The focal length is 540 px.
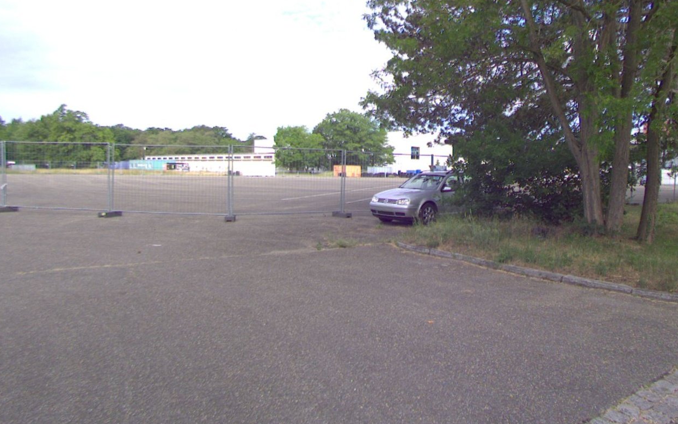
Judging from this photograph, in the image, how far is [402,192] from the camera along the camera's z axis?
14176 millimetres

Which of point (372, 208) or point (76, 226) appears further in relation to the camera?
point (372, 208)

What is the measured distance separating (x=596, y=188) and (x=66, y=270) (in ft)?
29.6

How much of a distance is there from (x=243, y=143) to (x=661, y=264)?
34.6ft

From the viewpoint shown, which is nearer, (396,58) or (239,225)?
(396,58)

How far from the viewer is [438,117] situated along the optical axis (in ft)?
59.9

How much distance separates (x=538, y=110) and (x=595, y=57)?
4175mm

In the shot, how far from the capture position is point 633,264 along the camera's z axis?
7.76m

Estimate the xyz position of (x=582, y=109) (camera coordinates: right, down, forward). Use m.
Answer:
(3.85, -1.55, 8.21)

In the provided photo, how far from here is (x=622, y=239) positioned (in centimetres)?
971

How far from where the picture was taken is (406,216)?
14.0m

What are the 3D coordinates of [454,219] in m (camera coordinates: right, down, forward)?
(2.46, 0.15, 11.29)

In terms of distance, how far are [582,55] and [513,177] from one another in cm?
272

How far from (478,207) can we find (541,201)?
4.75 feet

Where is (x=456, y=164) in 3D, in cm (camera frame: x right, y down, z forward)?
(266, -104, 1201)

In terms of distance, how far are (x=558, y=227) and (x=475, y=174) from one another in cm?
220

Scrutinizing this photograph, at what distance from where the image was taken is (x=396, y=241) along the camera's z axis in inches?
447

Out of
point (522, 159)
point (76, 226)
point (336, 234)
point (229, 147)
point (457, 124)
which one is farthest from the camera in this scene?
point (457, 124)

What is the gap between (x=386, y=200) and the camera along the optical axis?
14.3 metres

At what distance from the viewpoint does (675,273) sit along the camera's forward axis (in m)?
7.14

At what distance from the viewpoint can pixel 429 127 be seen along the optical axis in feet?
60.0

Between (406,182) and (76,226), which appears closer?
(76,226)

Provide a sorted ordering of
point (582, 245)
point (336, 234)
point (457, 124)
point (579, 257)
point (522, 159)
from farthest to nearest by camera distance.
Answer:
point (457, 124) → point (336, 234) → point (522, 159) → point (582, 245) → point (579, 257)
